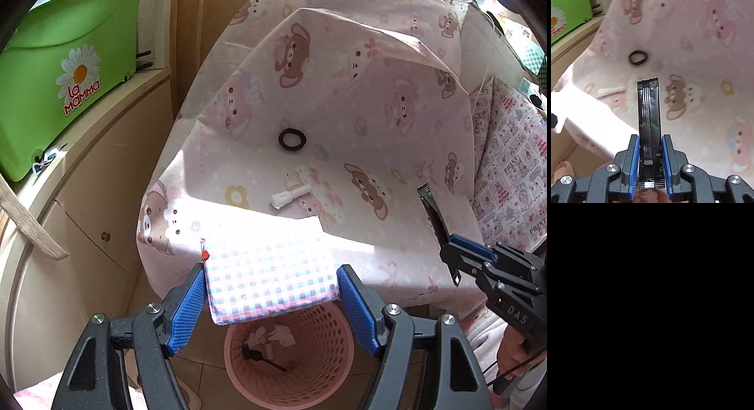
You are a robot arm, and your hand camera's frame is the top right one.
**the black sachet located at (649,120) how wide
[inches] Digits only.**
0.7

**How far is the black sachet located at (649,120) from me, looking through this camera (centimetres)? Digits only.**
13.1

